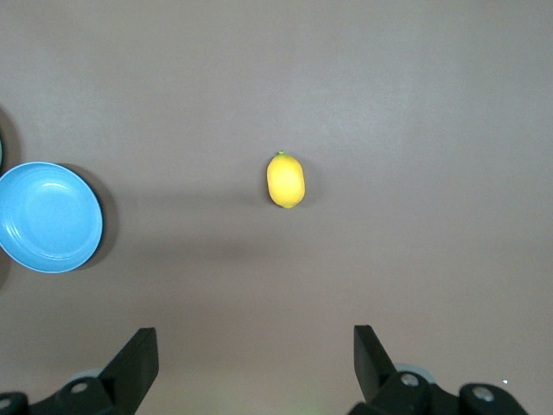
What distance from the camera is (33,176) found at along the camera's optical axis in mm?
574

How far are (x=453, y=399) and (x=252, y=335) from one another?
22.20 inches

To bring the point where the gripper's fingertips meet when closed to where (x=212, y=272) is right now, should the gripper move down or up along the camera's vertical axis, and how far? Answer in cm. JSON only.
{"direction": "down", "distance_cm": 5.6}

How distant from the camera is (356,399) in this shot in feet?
2.111

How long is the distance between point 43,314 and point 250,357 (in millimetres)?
402

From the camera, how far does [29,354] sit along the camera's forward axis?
646 millimetres

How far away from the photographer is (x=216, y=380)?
64.6cm

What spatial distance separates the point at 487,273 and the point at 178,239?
0.557 meters

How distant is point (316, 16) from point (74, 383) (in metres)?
0.571

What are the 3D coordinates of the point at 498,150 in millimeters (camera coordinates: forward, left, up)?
(555, -368, 99)

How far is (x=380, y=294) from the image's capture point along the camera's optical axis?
60.6cm

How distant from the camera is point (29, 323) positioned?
2.084 ft

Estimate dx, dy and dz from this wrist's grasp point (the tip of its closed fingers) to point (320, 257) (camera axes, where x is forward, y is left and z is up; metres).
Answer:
(0.434, -0.086, -0.026)

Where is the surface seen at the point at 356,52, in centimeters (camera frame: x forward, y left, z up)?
(53.6, -12.5, 25.2)

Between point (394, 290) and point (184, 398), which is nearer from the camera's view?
point (394, 290)

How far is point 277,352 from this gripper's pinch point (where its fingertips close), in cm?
51.3

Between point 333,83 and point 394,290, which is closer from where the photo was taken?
point 333,83

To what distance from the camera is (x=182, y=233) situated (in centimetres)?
59.7

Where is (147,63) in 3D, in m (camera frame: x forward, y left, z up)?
(0.549, 0.217, 0.240)

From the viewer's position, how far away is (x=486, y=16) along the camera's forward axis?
1.707 ft

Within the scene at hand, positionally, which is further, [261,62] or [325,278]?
[325,278]

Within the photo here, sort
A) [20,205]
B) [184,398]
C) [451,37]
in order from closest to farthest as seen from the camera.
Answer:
[451,37]
[20,205]
[184,398]

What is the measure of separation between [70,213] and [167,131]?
8.96 inches

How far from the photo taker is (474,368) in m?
0.626

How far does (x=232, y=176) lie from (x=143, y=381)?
0.462m

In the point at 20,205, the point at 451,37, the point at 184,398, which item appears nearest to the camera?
the point at 451,37

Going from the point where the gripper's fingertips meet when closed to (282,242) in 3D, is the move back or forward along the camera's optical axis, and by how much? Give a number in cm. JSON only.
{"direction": "forward", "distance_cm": 43.1}
